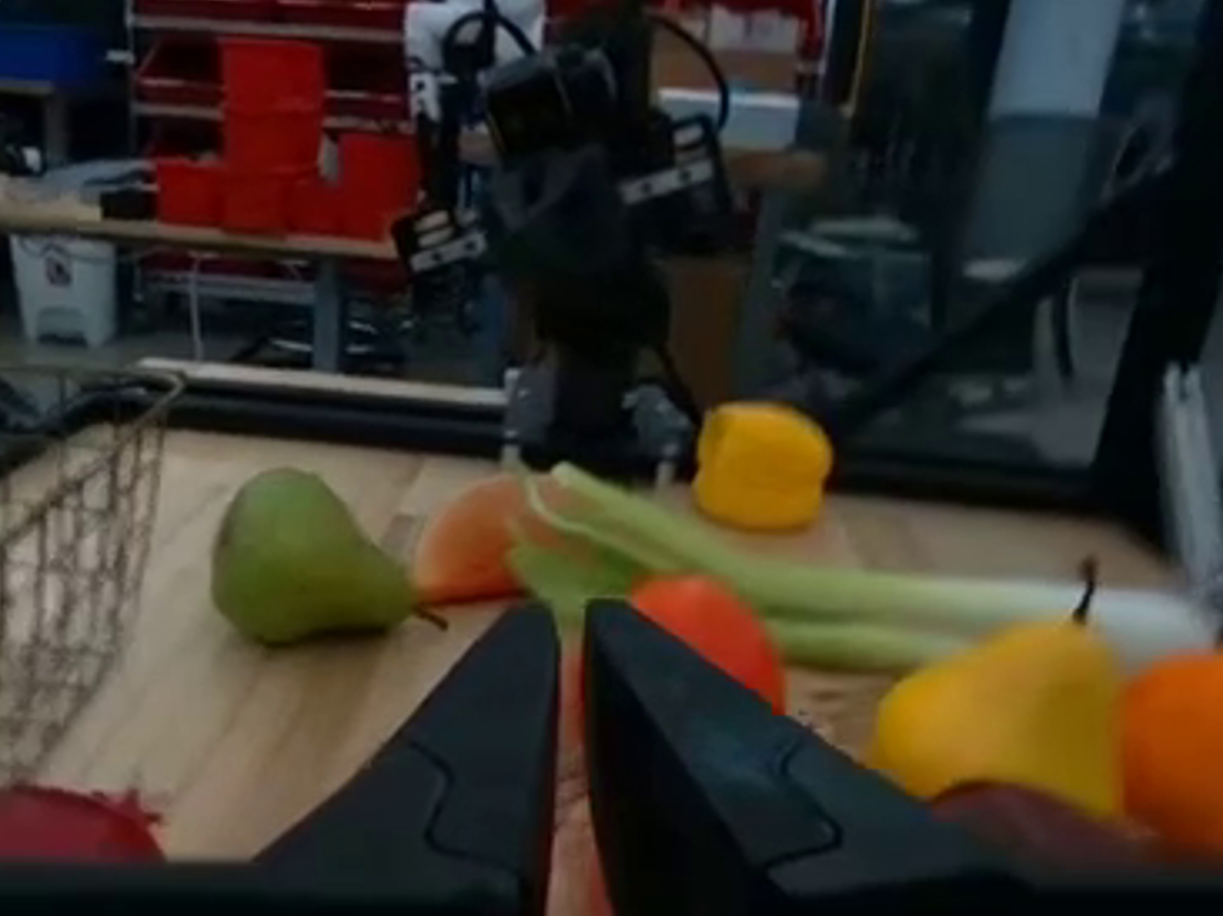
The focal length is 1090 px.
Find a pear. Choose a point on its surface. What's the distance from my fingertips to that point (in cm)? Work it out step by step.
Where the fingertips would meet: pixel (585, 661), depth ≈ 11.0 cm
Pear: pixel (302, 576), depth ≈ 47.3 cm
Forward = object depth - fingertip depth = 47.3 - 11.0 = 36.3 cm
Right of the fingertips ≈ -9.0 cm
Down from the fingertips ≈ 2.6 cm
Straight-line distance = √(forward² + right² + down²) = √(36.3² + (-9.0)² + 2.6²) = 37.5 cm
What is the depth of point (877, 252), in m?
3.362
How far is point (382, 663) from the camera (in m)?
0.488
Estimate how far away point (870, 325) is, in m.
3.062
